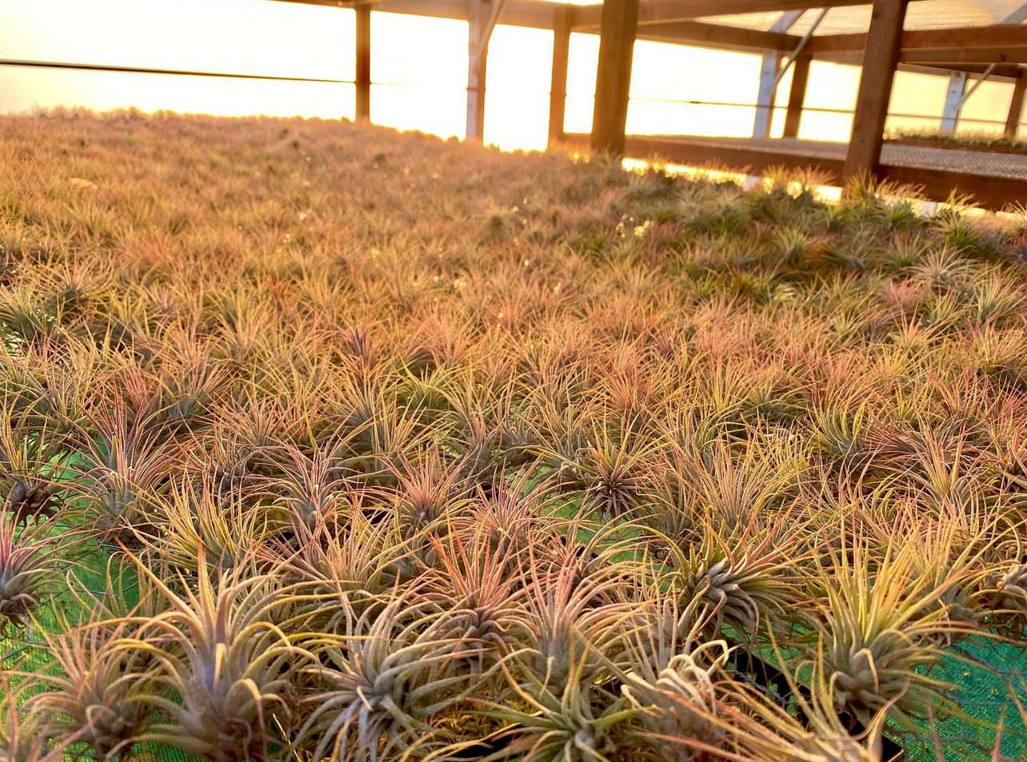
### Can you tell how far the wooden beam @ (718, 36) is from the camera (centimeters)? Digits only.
485.1

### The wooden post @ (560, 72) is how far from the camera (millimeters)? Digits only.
4665

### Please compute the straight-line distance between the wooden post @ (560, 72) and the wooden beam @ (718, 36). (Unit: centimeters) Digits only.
87.0

